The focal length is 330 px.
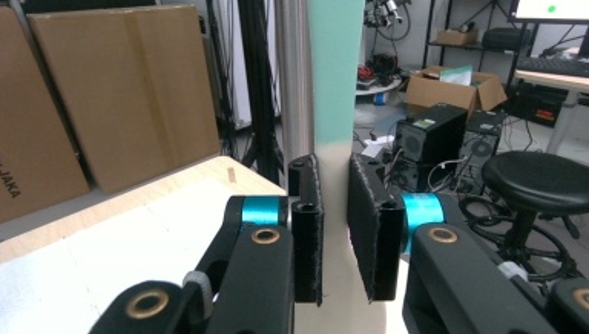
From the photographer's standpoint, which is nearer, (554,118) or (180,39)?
(180,39)

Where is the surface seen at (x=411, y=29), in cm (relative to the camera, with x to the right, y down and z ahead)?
(105.8, -123.7, 299.6)

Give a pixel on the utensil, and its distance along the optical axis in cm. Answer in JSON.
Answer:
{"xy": [335, 65], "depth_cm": 9.3}

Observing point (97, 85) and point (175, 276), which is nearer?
point (175, 276)

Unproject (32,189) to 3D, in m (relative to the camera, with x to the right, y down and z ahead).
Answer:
(-1.270, 0.108, 1.614)

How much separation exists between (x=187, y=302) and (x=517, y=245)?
1307mm

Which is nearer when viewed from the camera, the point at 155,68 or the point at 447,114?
the point at 447,114

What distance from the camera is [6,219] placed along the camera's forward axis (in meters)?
1.581

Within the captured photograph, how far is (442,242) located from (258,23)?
1294mm

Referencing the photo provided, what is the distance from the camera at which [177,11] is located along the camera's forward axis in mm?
1745

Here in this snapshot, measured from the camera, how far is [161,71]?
1784 millimetres

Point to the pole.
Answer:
(292, 72)

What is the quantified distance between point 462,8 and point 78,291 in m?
3.120

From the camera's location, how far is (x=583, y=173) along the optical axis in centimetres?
93.3

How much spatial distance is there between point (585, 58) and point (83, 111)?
2.107 m

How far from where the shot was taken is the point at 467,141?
4.914 ft

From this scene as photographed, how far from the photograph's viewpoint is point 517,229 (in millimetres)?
1057

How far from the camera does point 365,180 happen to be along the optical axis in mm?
91

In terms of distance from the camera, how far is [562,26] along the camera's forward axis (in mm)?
2177
